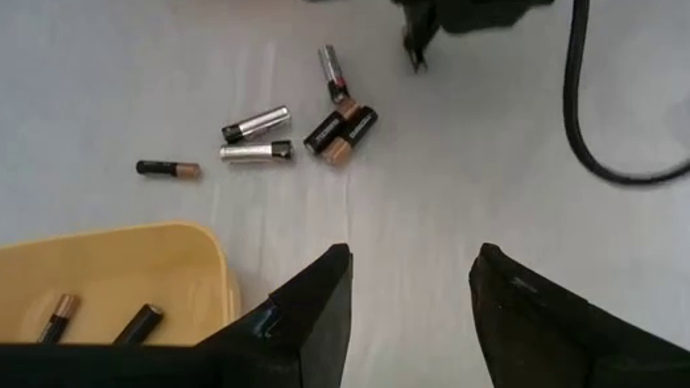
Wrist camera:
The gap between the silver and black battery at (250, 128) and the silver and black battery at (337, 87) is 33 mm.
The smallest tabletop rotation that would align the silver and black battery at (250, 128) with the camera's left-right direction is 25°.
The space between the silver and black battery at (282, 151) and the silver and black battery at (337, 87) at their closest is 47 mm.
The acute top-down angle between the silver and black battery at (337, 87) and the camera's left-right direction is 75°.
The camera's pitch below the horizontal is 67°.
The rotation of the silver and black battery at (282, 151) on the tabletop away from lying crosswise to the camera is 0°.
